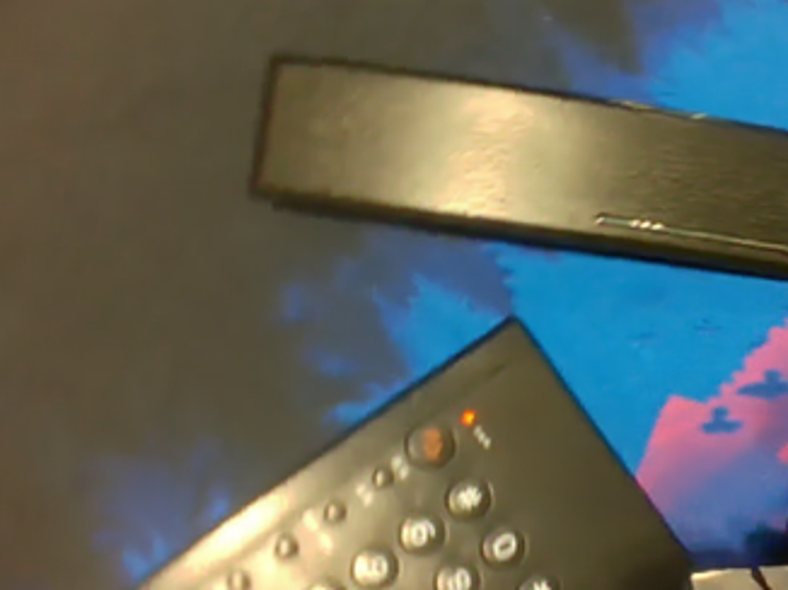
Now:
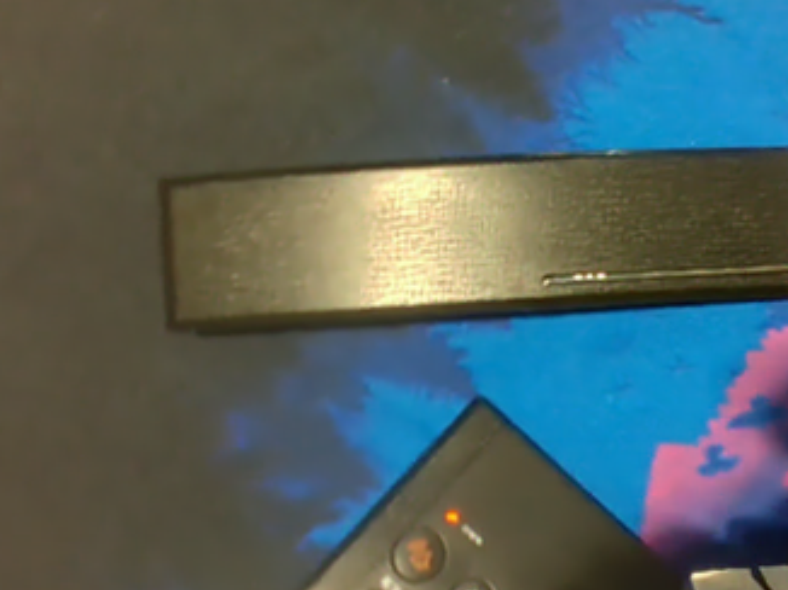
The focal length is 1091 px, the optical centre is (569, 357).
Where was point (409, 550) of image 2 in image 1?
[423, 438]
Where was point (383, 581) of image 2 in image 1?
[393, 460]
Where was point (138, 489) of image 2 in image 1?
[192, 334]
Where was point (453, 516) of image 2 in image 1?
[469, 416]
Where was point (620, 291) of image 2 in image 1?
[665, 243]
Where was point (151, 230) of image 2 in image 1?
[250, 101]
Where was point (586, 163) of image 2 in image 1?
[663, 119]
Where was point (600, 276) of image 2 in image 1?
[651, 226]
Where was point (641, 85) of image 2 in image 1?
[727, 58]
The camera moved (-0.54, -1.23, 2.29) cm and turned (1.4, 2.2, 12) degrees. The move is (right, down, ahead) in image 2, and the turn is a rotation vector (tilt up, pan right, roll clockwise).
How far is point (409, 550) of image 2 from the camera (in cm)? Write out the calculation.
Match in image 1: (423, 438)
Lens distortion: small
With the camera's turn undone = (423, 438) rotated by (-1.4, -2.2, -12) degrees = (403, 498)
Shift in y = 498 - 550 = -52 px
Pixels from centre = 498 - 357 = 141 px
Depth = (focal length * move down - pixels from centre * move ahead) / shift = (1091 * (-1.23) - 141 * 2.29) / (-52) = (-1341.93 - 322.89) / (-52) = -1664.82 / (-52) = 32.0 cm
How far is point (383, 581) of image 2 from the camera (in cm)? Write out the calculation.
Match in image 1: (393, 460)
Lens distortion: small
With the camera's turn undone = (393, 460) rotated by (-1.4, -2.2, -12) degrees = (378, 527)
Shift in y = 527 - 581 = -54 px
Pixels from centre = 527 - 357 = 170 px
Depth = (focal length * move down - pixels from centre * move ahead) / shift = (1091 * (-1.23) - 170 * 2.29) / (-54) = (-1341.93 - 389.3) / (-54) = -1731.23 / (-54) = 32.1 cm
